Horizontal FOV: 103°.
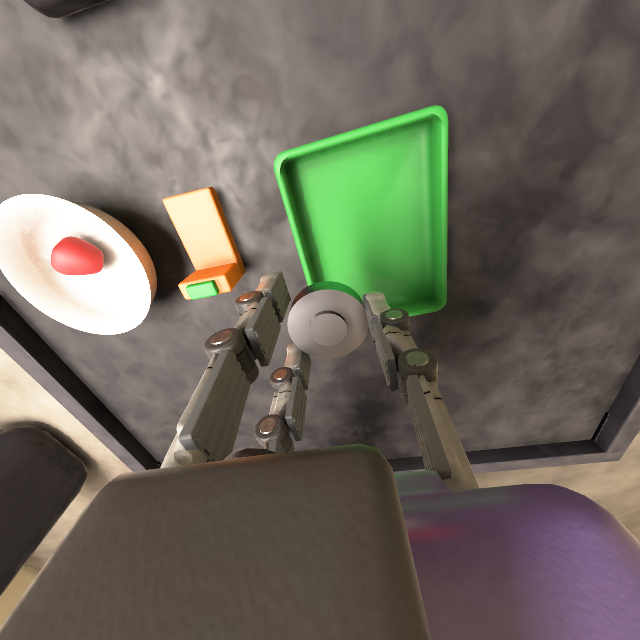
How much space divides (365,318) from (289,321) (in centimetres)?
4.8

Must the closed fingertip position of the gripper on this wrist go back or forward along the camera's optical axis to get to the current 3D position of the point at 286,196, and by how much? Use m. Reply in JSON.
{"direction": "forward", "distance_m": 0.066}

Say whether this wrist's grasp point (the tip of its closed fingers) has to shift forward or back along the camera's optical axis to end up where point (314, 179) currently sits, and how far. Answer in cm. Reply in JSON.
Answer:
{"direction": "forward", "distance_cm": 8.4}

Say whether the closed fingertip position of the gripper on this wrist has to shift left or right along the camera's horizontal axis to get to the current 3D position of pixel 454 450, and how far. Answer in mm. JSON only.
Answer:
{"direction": "right", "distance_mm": 32}

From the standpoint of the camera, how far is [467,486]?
0.066 metres

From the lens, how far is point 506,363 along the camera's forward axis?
1.163 feet

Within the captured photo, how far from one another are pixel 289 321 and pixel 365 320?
4.8cm

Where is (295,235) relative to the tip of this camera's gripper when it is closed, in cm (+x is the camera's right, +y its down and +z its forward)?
(-3.0, -8.6, 8.3)

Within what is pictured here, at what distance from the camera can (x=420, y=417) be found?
0.081m

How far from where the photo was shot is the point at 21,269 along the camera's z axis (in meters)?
0.254

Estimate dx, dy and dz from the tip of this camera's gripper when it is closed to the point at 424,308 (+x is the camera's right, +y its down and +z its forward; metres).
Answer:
(0.107, -0.019, 0.123)

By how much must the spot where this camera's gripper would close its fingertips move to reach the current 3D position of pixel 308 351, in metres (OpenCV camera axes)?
(-0.015, 0.015, 0.019)

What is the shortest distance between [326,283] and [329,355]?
0.050m

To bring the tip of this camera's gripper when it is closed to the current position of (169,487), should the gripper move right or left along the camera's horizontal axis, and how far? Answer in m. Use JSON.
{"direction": "left", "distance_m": 0.021}

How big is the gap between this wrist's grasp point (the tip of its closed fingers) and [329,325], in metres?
0.005

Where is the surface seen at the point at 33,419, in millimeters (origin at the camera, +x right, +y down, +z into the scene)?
(-1176, 408, 1039)

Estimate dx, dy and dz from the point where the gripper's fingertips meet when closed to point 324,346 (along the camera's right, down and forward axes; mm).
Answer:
(-4, 11, 16)

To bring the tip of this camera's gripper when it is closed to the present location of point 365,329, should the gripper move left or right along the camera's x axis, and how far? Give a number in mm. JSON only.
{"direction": "right", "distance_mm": 22}

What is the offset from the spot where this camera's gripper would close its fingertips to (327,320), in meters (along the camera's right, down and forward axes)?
(-0.002, -0.006, 0.001)

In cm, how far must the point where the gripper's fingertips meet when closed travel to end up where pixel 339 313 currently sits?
1.2
